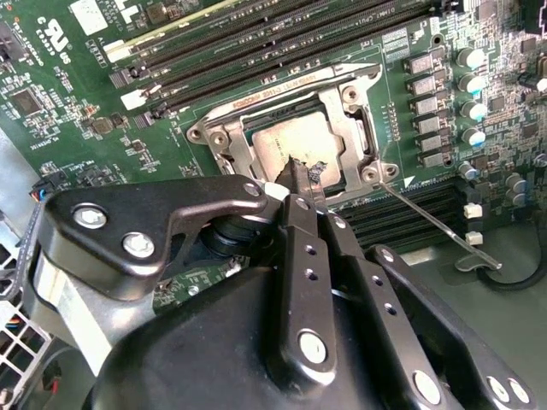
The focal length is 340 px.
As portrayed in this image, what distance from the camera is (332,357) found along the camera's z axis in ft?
0.217

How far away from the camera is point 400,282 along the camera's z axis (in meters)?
0.103

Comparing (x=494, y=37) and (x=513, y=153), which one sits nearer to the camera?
(x=494, y=37)

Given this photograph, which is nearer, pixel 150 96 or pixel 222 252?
pixel 222 252

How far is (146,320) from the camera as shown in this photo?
6.9 cm

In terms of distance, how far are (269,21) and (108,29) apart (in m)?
0.074

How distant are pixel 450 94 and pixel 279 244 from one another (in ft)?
0.428

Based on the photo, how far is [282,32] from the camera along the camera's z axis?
15.1cm

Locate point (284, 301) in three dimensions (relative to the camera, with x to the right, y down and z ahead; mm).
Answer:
(3, 22, 74)

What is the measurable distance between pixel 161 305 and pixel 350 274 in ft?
0.626

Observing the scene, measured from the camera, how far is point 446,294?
19.5 centimetres

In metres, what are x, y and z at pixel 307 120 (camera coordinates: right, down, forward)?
(0.017, -0.041, 0.168)

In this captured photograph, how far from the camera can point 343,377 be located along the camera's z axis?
6.9cm

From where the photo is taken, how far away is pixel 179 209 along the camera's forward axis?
0.088 metres

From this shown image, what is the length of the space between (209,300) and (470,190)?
0.162 meters

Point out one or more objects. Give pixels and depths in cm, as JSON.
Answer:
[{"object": "thin lever", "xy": [439, 224], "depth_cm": 19.9}, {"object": "cpu", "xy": [287, 142], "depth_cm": 17.3}, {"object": "board", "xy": [67, 145], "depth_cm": 18.2}, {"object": "cover", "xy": [352, 128], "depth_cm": 16.9}]

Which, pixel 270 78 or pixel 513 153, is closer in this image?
pixel 270 78

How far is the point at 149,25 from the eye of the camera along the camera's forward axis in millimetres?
152
